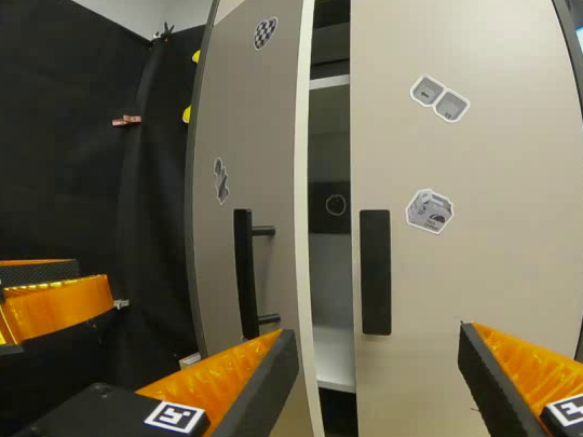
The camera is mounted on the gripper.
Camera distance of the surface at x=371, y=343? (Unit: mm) 323 mm
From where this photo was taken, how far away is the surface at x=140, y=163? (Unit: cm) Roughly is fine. 85 cm
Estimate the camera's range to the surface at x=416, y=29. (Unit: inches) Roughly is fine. 11 in
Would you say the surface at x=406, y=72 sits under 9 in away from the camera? No
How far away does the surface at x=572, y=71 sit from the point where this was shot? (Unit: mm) 226 mm
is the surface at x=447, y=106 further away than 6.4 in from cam Yes
